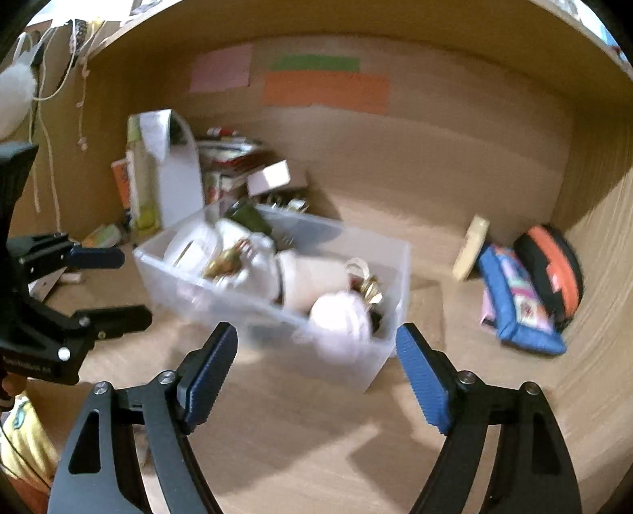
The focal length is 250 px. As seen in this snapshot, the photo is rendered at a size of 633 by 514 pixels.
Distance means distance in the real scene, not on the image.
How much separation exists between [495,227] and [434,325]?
21.0 centimetres

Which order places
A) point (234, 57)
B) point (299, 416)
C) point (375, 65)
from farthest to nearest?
point (234, 57), point (375, 65), point (299, 416)

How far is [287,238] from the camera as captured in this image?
0.33 m

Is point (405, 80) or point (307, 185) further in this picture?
point (307, 185)

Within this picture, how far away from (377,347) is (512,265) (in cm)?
25.7

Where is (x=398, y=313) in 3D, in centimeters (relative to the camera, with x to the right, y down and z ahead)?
(6.3, 4.3, 18.2)

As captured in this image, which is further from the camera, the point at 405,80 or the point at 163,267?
the point at 405,80

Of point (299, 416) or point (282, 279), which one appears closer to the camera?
point (299, 416)

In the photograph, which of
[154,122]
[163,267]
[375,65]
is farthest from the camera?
[375,65]

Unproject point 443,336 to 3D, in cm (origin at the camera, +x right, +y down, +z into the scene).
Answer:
(14.6, 9.0, 25.0)

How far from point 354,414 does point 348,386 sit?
0.03m

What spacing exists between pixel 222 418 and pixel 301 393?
7.0cm

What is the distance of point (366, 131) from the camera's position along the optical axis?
0.34 meters

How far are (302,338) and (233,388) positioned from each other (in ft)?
0.26

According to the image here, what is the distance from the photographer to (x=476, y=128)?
273 mm

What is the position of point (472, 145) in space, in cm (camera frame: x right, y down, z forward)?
(22.8, -16.5, 28.9)

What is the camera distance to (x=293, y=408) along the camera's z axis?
0.575ft

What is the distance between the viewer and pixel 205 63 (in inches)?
13.44

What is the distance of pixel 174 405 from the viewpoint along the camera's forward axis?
0.195 ft

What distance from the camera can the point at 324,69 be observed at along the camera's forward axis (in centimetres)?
30.5

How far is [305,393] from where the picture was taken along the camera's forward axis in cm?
18.9

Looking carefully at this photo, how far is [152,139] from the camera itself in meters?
0.28

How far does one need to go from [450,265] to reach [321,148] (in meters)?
0.29
